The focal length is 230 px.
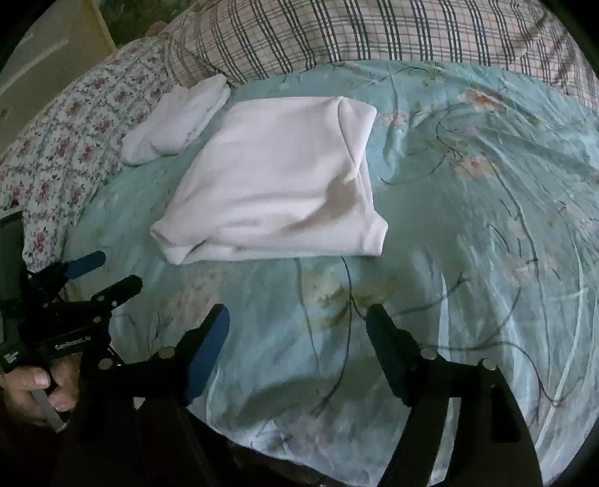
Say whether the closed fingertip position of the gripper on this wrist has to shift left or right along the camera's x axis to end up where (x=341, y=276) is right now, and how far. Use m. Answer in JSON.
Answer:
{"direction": "right", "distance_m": 0.034}

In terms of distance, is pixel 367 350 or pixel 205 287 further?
pixel 205 287

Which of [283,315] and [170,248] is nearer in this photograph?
[283,315]

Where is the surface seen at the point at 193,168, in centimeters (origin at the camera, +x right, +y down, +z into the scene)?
(-12.3, -9.1, 24.3)

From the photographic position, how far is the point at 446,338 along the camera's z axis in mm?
108

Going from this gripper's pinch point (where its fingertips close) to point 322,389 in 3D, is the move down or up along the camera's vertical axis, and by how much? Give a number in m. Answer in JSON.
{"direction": "down", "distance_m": 0.057}

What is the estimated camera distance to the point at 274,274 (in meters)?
0.195

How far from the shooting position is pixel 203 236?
0.195 metres

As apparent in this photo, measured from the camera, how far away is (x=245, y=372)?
0.152m

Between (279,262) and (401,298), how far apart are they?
0.107 metres

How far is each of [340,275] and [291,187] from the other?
9.4cm

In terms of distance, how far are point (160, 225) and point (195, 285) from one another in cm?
7.1

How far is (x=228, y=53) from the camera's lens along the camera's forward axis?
0.484 meters

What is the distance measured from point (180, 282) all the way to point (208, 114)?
0.552 meters

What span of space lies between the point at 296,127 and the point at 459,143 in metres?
0.219

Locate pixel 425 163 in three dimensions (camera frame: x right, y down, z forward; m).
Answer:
(0.151, -0.096, 0.230)

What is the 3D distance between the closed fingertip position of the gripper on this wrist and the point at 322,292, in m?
0.047

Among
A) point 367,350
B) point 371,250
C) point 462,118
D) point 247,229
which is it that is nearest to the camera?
point 367,350

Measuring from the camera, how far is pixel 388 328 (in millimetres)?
95

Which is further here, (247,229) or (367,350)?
(247,229)

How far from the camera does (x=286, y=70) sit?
515mm

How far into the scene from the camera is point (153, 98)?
0.584m

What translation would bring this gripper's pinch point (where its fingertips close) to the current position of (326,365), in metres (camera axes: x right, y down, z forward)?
(0.018, 0.044, 0.010)

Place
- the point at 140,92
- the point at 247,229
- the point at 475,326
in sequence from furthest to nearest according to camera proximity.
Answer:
the point at 140,92 > the point at 247,229 > the point at 475,326

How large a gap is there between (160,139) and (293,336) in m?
0.609

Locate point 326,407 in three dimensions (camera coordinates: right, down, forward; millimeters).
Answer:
(18, 100, 115)

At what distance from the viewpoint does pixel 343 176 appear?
0.214 meters
